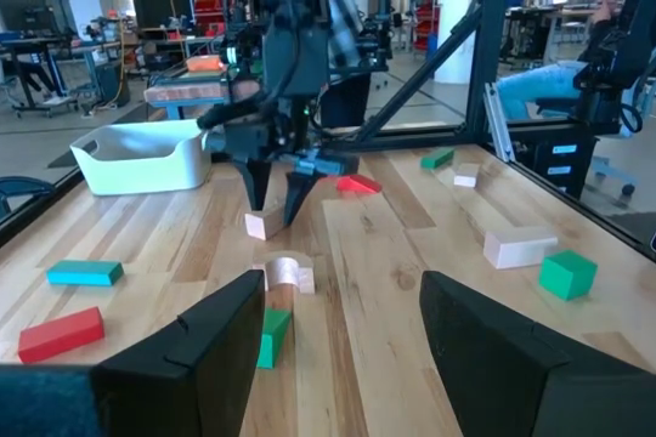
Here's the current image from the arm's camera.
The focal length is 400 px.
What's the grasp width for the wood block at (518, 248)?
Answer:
1.6 inches.
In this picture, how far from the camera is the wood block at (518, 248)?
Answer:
15.3 inches.
